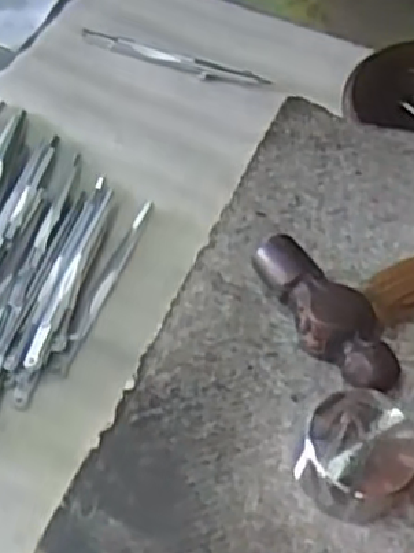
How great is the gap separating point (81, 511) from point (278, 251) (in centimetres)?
11.3

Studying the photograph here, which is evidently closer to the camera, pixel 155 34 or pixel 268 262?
pixel 268 262

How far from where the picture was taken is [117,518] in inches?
10.75

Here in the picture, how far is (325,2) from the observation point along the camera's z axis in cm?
54.2

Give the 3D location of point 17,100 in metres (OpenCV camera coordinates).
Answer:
(-0.100, -0.092, 0.456)

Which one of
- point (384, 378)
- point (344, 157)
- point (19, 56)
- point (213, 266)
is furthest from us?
point (19, 56)

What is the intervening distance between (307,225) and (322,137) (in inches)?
2.01

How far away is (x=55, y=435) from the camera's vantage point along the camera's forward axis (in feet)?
1.137

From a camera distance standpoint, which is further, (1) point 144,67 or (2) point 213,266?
(1) point 144,67

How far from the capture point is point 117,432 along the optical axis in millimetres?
290

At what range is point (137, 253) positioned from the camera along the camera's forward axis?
40.0cm

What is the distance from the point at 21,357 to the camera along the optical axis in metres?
0.351

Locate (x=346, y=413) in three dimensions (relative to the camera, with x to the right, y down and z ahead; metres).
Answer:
(0.042, 0.042, 0.284)

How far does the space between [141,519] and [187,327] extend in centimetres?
7.1

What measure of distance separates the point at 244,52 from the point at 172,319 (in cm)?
23.1

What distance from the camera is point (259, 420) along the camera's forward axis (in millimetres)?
299

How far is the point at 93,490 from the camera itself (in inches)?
10.88

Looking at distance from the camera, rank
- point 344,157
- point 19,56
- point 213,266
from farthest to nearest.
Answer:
1. point 19,56
2. point 344,157
3. point 213,266

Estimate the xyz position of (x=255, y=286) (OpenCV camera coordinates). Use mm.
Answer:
(18, 3, 331)

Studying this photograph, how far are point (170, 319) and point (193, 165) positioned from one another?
0.144 metres

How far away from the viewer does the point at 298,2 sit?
0.541 meters

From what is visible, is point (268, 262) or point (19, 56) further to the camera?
point (19, 56)

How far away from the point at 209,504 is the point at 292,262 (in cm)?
8.9
